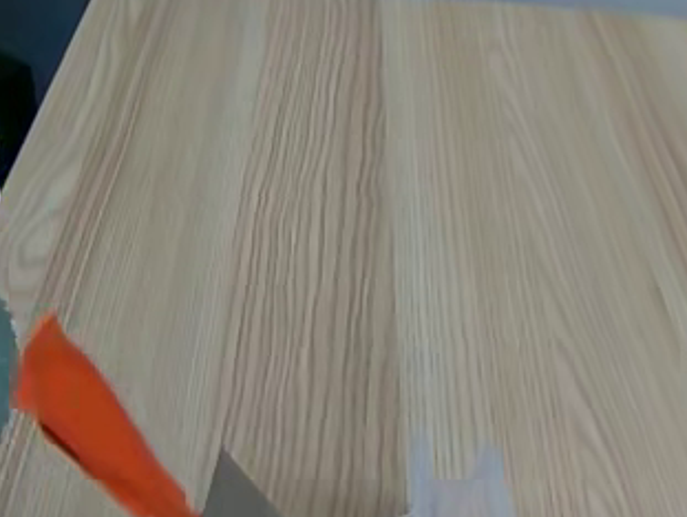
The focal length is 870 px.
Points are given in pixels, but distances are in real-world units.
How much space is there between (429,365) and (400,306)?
0.039 meters

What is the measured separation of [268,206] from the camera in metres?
0.474

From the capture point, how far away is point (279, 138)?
52.3 cm

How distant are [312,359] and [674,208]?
0.792ft

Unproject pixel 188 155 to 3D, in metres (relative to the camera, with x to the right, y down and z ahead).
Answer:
(-0.086, -0.057, 0.504)

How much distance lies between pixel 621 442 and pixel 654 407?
28mm

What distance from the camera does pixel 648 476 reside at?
353 millimetres

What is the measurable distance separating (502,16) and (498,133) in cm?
16.2

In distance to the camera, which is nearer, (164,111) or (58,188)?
(58,188)

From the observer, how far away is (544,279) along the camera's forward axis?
442 millimetres

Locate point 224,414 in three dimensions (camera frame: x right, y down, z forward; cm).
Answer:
(-5.0, 6.6, 37.1)

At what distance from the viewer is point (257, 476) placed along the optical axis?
1.142 ft

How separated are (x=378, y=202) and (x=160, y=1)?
0.262 metres

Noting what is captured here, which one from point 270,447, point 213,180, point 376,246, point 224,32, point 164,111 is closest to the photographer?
point 270,447

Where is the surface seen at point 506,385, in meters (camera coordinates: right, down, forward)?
(0.075, 0.058, 0.388)

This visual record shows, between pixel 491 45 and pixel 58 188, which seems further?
pixel 491 45

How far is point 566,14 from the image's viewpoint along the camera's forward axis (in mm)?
671

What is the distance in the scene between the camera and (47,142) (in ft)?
1.652

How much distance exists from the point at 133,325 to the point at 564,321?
204mm

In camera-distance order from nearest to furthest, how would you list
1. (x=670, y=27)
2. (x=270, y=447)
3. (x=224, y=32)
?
(x=270, y=447), (x=224, y=32), (x=670, y=27)

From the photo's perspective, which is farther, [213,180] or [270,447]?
[213,180]

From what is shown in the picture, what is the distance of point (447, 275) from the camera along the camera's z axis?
1.449 ft

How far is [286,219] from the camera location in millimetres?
467
